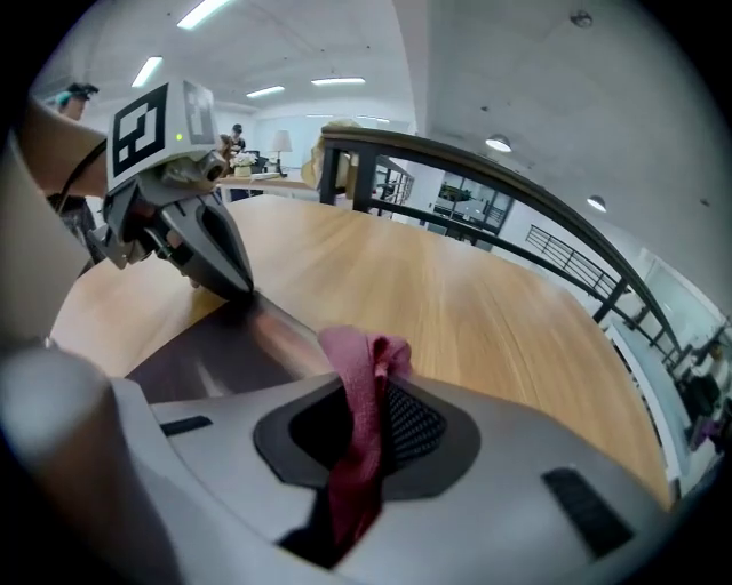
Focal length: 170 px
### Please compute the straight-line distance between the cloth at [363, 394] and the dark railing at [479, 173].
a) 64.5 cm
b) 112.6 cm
a

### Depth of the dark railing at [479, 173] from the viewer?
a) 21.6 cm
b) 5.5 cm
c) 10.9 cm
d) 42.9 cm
d

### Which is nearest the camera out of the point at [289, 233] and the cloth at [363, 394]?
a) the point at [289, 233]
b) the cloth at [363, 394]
b

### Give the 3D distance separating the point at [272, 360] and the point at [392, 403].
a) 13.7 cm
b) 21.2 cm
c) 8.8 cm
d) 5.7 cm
c

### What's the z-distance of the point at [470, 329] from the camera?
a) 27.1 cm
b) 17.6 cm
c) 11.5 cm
b

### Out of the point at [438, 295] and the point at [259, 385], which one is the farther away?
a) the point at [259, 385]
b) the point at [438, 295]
b

